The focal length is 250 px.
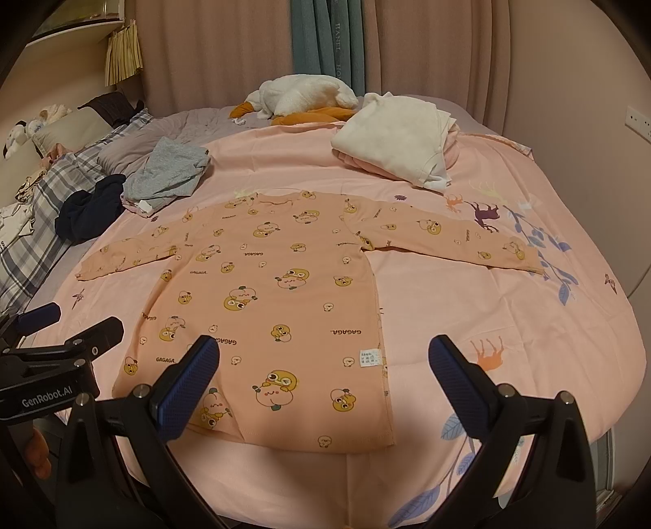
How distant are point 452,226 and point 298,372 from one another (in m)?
0.366

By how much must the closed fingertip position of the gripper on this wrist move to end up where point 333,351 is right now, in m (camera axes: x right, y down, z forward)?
(0.007, 0.060, 0.142)

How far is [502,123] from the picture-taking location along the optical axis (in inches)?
41.92

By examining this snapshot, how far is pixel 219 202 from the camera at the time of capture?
0.539 metres

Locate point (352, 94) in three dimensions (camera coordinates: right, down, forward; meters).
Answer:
(0.091, -0.606, 0.728)

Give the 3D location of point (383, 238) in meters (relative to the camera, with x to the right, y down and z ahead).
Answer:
(0.092, -0.045, 0.397)

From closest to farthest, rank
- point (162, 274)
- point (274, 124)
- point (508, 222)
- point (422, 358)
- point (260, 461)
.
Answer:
1. point (260, 461)
2. point (422, 358)
3. point (162, 274)
4. point (508, 222)
5. point (274, 124)

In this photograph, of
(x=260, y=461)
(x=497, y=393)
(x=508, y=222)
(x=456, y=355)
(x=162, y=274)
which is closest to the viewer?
(x=497, y=393)

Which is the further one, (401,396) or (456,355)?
(401,396)

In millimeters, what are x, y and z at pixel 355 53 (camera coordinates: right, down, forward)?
(145, -1091, 929)

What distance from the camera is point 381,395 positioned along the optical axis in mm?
229

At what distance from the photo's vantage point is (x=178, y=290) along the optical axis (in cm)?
34.6

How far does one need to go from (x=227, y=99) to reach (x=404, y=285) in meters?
1.463

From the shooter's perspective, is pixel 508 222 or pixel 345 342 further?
pixel 508 222

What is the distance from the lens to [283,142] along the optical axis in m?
0.630

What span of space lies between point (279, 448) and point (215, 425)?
7.4cm

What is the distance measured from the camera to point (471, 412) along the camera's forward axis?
0.215 ft

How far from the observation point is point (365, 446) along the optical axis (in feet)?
0.631

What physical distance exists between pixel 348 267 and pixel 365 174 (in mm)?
319

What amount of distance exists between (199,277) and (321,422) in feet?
0.945

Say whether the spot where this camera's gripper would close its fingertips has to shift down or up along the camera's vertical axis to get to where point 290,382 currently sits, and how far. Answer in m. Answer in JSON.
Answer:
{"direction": "down", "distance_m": 0.088}

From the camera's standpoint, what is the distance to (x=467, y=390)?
0.071 m

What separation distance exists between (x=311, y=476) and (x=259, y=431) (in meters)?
0.070

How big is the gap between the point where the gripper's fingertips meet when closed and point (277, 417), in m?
0.156

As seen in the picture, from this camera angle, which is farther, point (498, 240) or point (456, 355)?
point (498, 240)

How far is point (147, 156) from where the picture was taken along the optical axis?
0.736 m

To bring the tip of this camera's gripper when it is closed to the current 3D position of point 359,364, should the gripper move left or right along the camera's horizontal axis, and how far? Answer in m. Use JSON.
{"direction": "right", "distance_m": 0.034}
